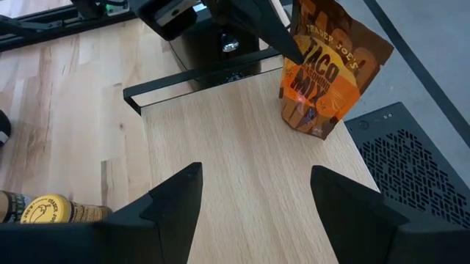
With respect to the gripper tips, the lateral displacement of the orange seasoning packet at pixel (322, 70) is 0.052 m right.
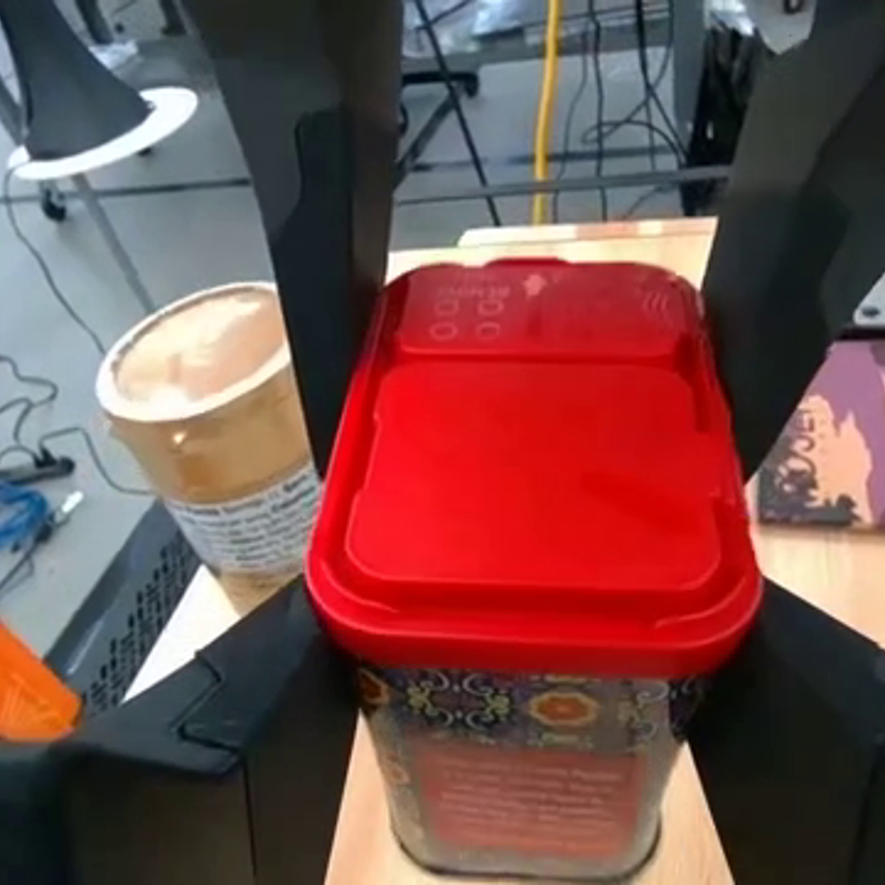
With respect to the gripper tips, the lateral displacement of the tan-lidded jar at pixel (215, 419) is 0.094 m left.
